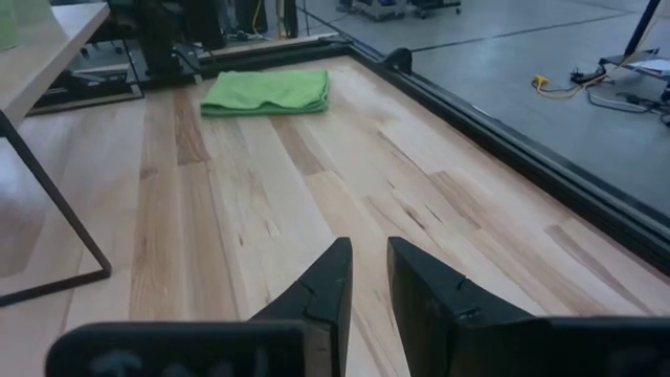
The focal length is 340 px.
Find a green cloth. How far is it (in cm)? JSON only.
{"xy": [283, 92], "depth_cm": 54.7}
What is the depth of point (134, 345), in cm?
3.6
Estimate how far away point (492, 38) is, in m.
3.608
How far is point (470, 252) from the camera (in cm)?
29.5
